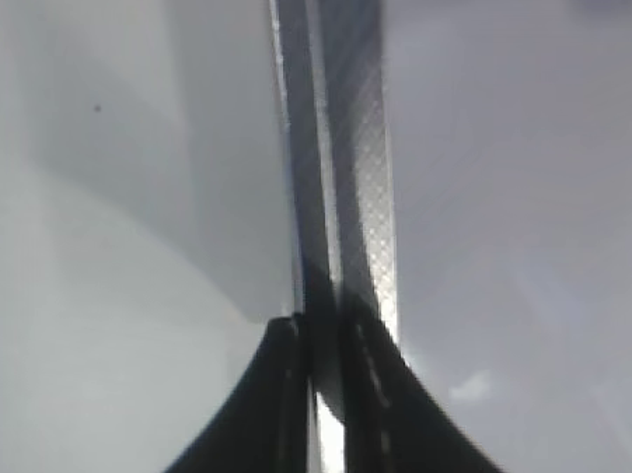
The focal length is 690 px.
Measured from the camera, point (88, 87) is 10 cm away.
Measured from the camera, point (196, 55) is 10 cm away.
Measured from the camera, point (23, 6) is 10 cm away.
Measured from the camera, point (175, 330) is 13 cm away.
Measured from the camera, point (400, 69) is 11 cm away.
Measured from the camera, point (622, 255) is 13 cm away.
